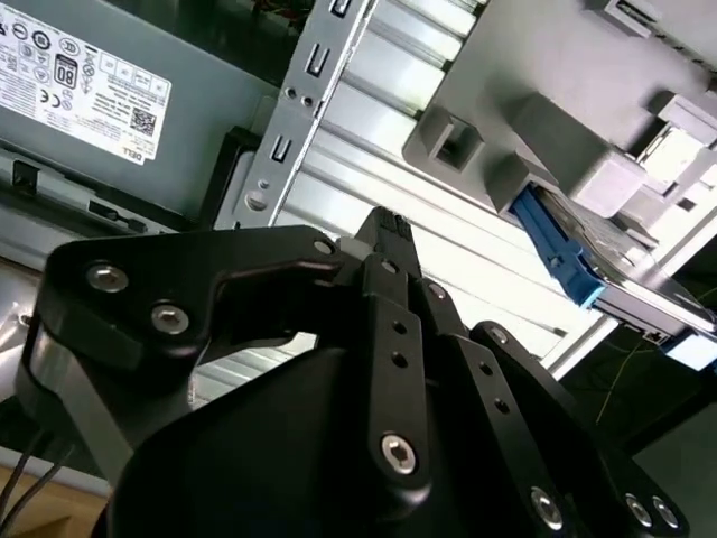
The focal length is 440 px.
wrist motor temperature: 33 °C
Say which is more distant from the camera: the disk at (566, 256) or the grey holder at (527, 112). the grey holder
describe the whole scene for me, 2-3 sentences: A black mechanical hand with jointed fingers and silver screws fills the lower part of the view. Behind it is a ribbed, brightly lit metal surface, with a grey metal unit carrying a white label at upper left. On the right, grey blocky holders sit on a flat grey surface beside a metallic part with a blue bracket.
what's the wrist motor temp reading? The wrist motor temperature reads 33 °C.
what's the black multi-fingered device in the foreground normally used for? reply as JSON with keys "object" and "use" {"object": "robotic hand", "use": "grasping and manipulating objects"}
How big is the depth gap between the point at (24, 302) and the point at (328, 22)? I need it in cm. 26.7cm
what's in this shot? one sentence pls A black robotic hand is reaching over an opened Dell computer, with a ribbed metal surface, grey holders and a blue-edged drive-like part nearby.
Distance from camera: which is greater, the point at (542, 267) or the point at (521, 63)? the point at (542, 267)
